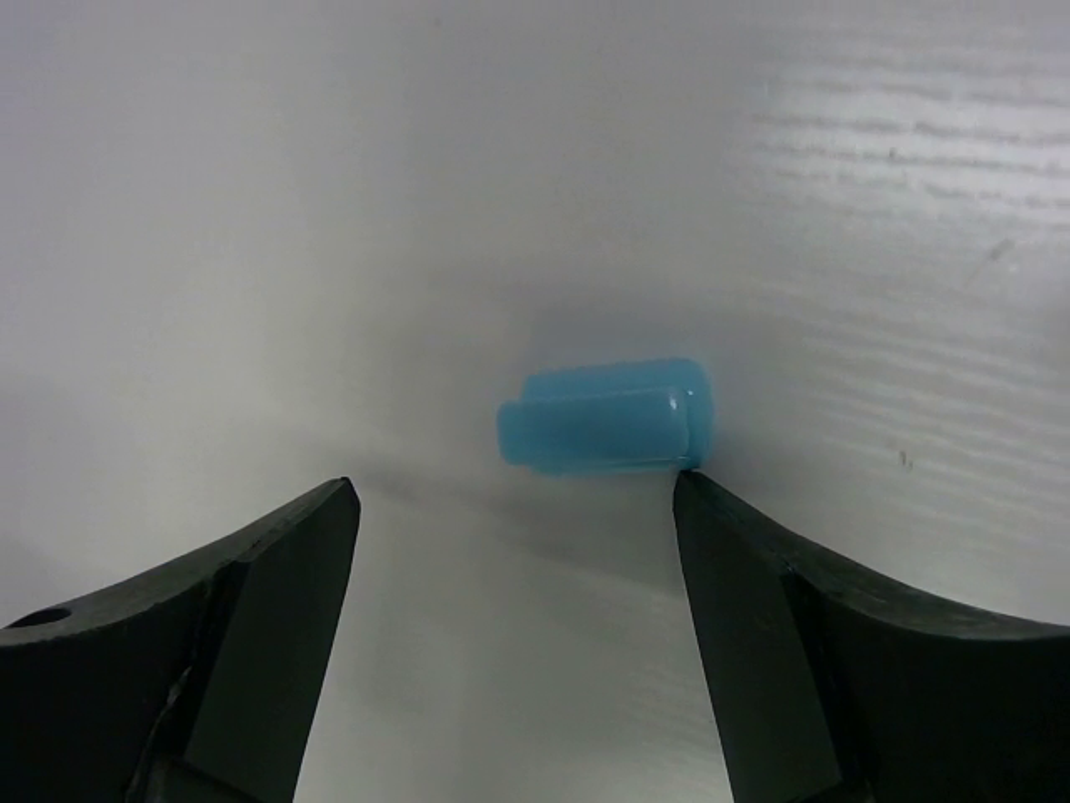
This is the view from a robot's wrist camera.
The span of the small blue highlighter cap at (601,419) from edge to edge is 1 inch.
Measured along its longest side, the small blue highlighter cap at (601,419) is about 2 inches.
